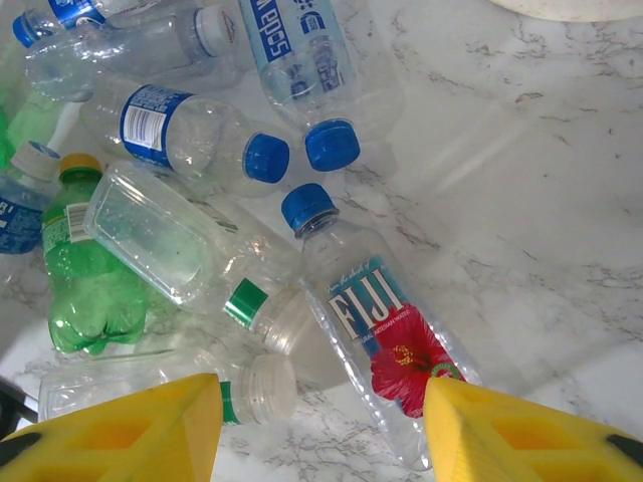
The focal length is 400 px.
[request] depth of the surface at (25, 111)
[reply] 394mm
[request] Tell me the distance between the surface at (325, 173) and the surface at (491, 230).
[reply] 115mm
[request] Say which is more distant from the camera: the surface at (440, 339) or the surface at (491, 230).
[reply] the surface at (491, 230)
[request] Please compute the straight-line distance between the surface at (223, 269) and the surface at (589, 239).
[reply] 214mm
